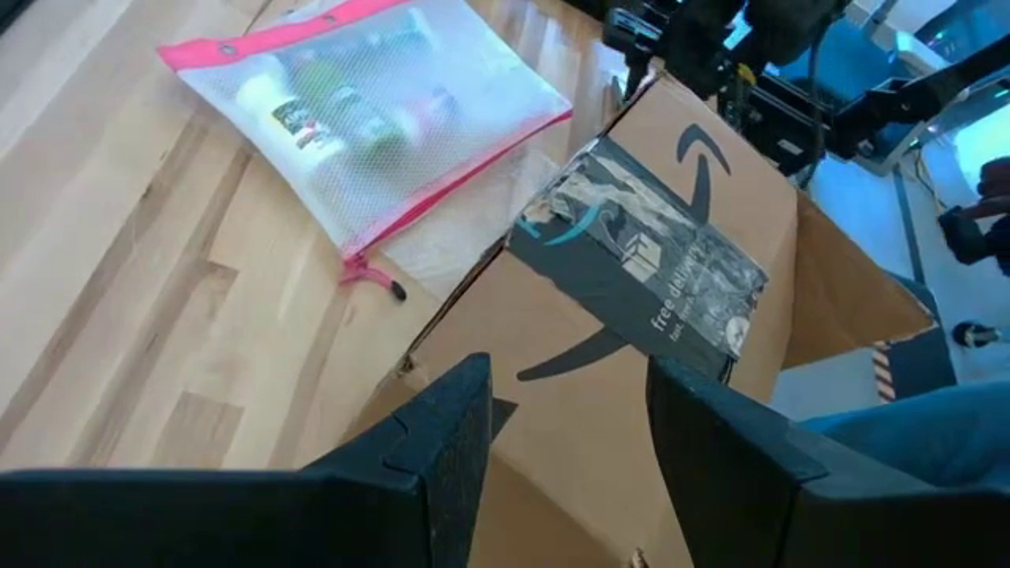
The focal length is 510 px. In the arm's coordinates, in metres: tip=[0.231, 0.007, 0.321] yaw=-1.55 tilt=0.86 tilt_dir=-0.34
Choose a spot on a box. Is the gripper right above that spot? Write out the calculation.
Box: at (663, 300)
Spot straight below the gripper: (362, 485)
Offset right in the image: about 0.077 m
Offset up in the image: about 0.053 m
Image right, in the arm's axes = (cos(yaw), sin(yaw)) = (cos(-1.55), sin(-1.55)) = (0.021, -1.000)
Image up, in the arm's axes = (-sin(yaw), cos(yaw)) = (1.000, 0.021)
Move = offset right * image right + offset up * image up = 0.077 * (0.021, -1.000) + 0.053 * (1.000, 0.021) = (0.055, -0.076) m
Target = tip + move = (0.231, 0.007) + (0.055, -0.076) = (0.286, -0.069) m
Length of the move = sqrt(0.055^2 + (-0.076)^2) = 0.094 m
Lined up (within 0.02 m)? 0.094 >= 0.02, so no
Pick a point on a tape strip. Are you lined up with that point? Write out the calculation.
Tape strip: at (639, 261)
Spot straight below the gripper: (362, 485)
Offset right in the image: about 0.067 m
Offset up in the image: about 0.070 m
Image right, in the arm's axes = (cos(yaw), sin(yaw)) = (cos(-1.55), sin(-1.55)) = (0.021, -1.000)
Image up, in the arm's axes = (-sin(yaw), cos(yaw)) = (1.000, 0.021)
Move = offset right * image right + offset up * image up = 0.067 * (0.021, -1.000) + 0.070 * (1.000, 0.021) = (0.071, -0.066) m
Target = tip + move = (0.231, 0.007) + (0.071, -0.066) = (0.302, -0.059) m
Length of the move = sqrt(0.071^2 + (-0.066)^2) = 0.097 m
Lined up (within 0.02 m)? 0.097 >= 0.02, so no
